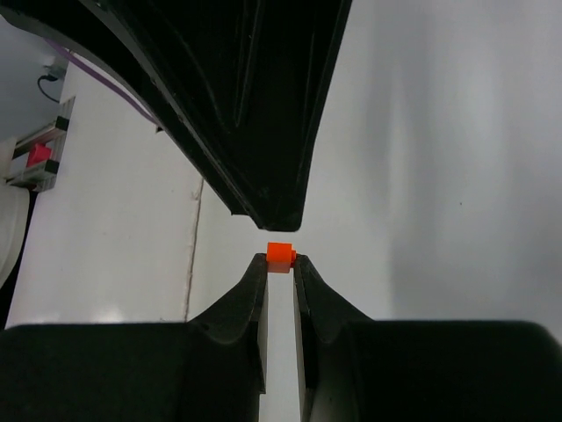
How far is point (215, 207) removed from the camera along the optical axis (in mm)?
444

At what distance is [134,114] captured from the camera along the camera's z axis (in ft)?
2.058

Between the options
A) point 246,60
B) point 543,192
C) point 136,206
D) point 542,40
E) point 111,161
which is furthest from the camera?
point 111,161

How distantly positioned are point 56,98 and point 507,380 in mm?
1544

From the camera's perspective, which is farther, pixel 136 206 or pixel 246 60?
pixel 136 206

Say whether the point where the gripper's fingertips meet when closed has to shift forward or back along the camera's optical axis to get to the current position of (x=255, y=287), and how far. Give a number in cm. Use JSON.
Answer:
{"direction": "back", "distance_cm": 4.2}

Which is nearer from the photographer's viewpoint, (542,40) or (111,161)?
(542,40)

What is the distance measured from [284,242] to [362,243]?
0.089m

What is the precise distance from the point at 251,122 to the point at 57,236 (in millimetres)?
765

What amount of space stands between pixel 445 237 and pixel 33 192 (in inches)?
38.76

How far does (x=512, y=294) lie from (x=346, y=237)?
0.138m

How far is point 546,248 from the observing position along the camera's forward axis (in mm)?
235

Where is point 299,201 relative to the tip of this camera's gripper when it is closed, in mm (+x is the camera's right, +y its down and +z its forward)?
(6, -26, -39)

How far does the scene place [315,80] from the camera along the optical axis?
10.2cm

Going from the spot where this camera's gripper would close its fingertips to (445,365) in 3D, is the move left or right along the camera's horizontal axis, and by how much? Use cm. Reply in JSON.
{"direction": "right", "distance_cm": 1.7}

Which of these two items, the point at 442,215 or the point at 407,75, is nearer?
the point at 442,215

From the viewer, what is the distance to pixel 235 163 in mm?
102

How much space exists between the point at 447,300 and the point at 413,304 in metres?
0.026

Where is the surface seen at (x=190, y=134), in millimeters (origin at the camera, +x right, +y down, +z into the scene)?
(-39, -32, 139)

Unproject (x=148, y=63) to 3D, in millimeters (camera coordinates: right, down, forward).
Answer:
(-36, -39, 88)

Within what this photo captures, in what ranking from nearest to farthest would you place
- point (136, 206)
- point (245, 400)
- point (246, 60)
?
point (245, 400)
point (246, 60)
point (136, 206)

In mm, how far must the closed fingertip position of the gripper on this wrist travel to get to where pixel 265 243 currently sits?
234

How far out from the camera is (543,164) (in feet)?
0.810

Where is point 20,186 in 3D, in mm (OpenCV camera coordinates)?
(-693, -74, 886)

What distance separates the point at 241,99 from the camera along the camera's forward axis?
0.099 m

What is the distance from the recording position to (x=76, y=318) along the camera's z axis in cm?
57.7

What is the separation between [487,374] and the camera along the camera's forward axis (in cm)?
3.1
